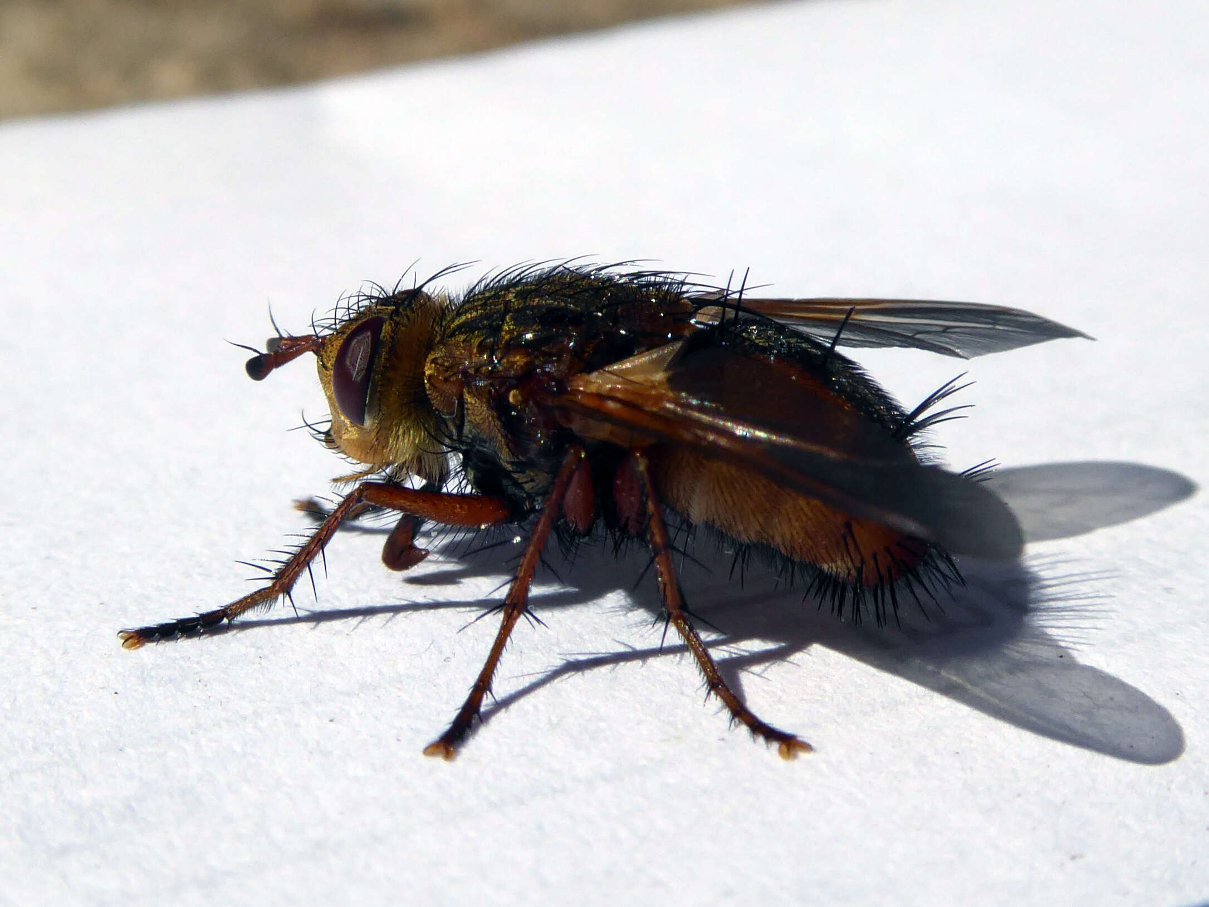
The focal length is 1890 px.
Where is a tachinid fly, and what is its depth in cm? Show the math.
Position in the image: (651, 438)
Endpoints: (251, 373), (1013, 518)
Apparent size = √((1013 - 251)² + (518 - 373)²) = 776 px
Actual size ≈ 1.4 cm
Depth = focal length × actual size / apparent size = 1890 × 1.4 / 776 = 3.4 cm
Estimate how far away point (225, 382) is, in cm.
4.7
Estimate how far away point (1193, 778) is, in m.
0.03
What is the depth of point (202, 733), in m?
0.03
